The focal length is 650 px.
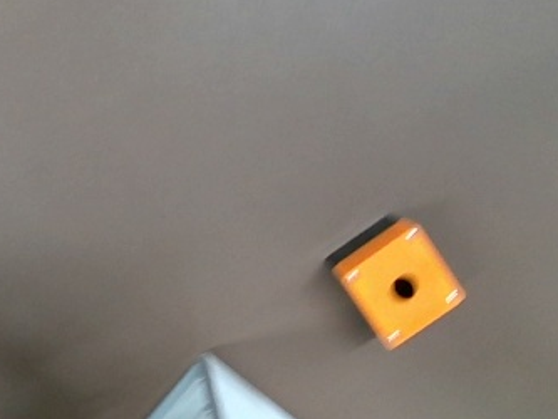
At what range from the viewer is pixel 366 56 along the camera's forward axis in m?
0.570

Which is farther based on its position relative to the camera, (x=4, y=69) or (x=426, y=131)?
(x=426, y=131)

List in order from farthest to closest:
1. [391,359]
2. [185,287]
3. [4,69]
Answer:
[391,359]
[185,287]
[4,69]

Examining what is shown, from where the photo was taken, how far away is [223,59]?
1.806ft

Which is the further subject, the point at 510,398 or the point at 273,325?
the point at 510,398

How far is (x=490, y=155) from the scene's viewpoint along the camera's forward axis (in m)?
0.604

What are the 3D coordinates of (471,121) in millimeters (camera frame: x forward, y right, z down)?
(595, 167, -78)

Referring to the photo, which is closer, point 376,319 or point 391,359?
point 376,319

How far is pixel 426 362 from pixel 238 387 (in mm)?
182

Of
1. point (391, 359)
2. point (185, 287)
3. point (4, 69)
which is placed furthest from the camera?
point (391, 359)

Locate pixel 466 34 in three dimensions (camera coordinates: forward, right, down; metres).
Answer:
(0.582, 0.160, -0.151)

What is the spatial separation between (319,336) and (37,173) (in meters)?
0.292

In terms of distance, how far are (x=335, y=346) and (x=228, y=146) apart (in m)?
0.209

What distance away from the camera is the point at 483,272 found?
2.038 ft

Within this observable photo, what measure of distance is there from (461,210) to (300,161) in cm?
15.4

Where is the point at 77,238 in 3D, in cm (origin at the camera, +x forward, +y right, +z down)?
(55.4, -17.7, 2.6)

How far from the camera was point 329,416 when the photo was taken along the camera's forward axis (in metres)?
0.620

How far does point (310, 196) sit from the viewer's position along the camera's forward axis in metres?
0.583

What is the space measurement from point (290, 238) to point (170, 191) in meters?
0.115

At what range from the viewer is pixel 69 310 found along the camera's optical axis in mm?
563

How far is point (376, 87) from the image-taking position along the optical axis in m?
0.576

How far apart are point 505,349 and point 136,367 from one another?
0.345 m

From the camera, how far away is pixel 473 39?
58.4 centimetres
